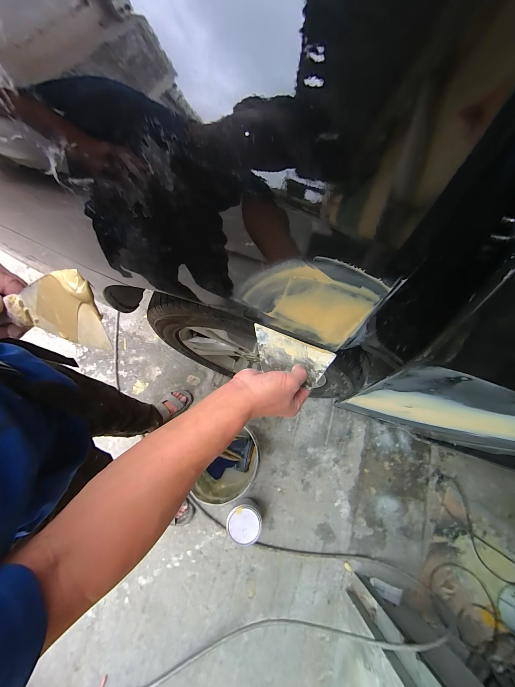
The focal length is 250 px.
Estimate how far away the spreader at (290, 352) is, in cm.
37.6
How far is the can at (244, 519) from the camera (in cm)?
96.4
